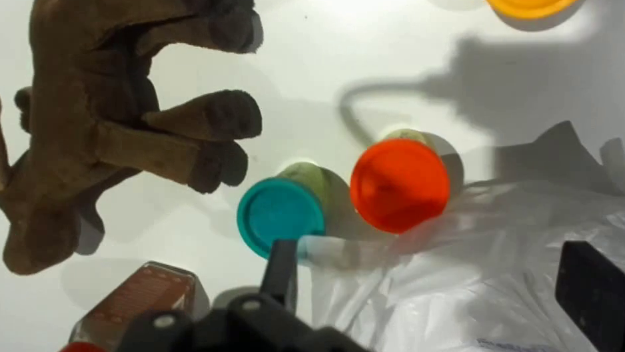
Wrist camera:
> Quick one: depth of the red-lidded tub at 401,183 in cm?
25.0
> Tell me: the point at 380,172 or the point at 174,183, which is nearer the camera?
point at 380,172
> How far is the point at 233,27 from where the picture was taken in cm?
27.2
